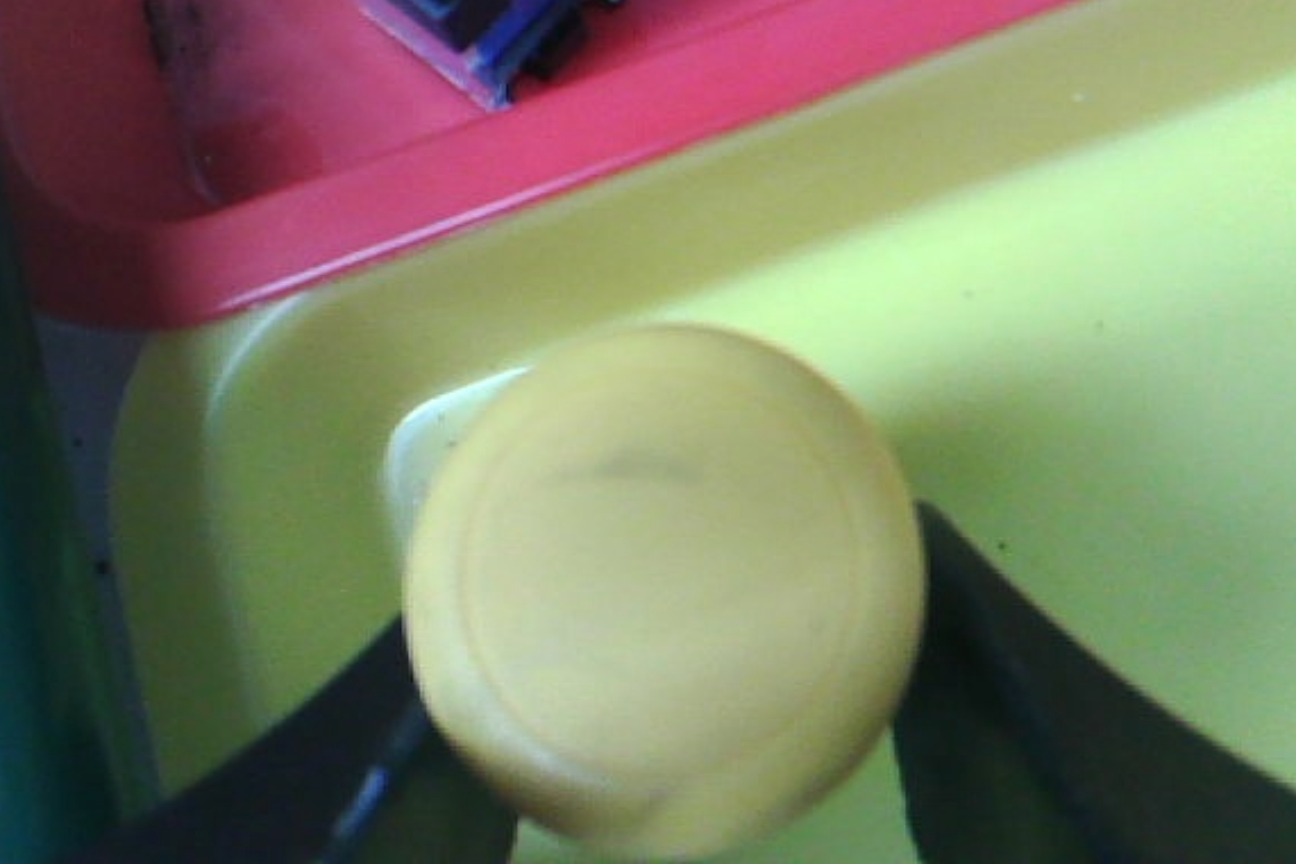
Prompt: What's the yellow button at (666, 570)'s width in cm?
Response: 4cm.

